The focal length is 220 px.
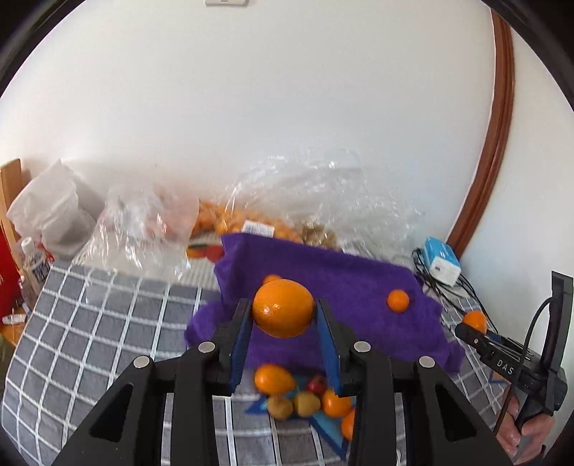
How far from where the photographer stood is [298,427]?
15.1cm

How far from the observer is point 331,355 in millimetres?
75

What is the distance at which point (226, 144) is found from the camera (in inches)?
16.15

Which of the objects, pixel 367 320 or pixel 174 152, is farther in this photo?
pixel 174 152

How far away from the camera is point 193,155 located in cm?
41.0

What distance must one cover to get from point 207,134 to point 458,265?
64.9cm

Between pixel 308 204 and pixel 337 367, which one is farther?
pixel 308 204

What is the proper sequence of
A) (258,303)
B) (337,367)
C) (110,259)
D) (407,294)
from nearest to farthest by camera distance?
1. (337,367)
2. (258,303)
3. (110,259)
4. (407,294)

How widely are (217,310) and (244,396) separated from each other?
3.77 inches

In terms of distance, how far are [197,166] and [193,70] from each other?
0.212 metres

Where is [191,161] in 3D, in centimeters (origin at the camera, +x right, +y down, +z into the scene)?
(-19.8, -15.1, 41.4)

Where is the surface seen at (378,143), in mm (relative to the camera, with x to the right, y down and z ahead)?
(208, -206, 444)

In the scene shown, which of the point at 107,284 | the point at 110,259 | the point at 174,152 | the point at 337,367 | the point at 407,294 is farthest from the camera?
the point at 174,152

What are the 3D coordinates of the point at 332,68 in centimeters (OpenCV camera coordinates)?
(9.3, -34.2, 35.7)

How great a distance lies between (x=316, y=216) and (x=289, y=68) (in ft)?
1.036

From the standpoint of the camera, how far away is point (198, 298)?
25.8cm

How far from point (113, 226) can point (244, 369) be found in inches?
10.74

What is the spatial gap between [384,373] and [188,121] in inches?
18.85

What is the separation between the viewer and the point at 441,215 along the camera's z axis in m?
0.557

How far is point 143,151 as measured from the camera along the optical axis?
15.09 inches

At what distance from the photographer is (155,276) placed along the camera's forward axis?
25.6cm

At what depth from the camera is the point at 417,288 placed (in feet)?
1.133
